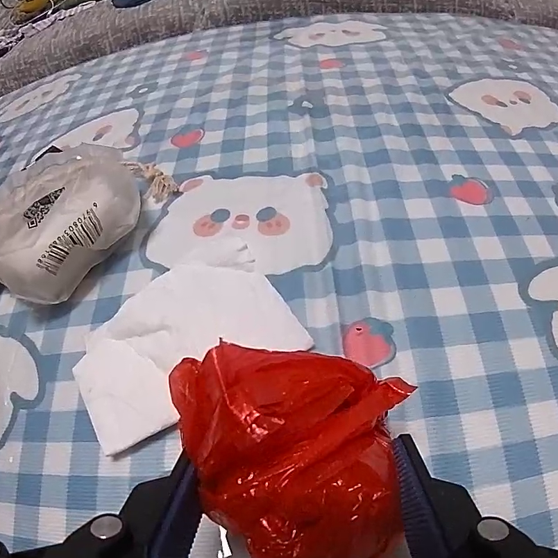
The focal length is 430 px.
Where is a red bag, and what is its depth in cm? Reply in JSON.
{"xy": [284, 435], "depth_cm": 9.2}
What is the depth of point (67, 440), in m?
0.16
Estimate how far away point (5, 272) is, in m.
0.18
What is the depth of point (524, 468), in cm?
14.2
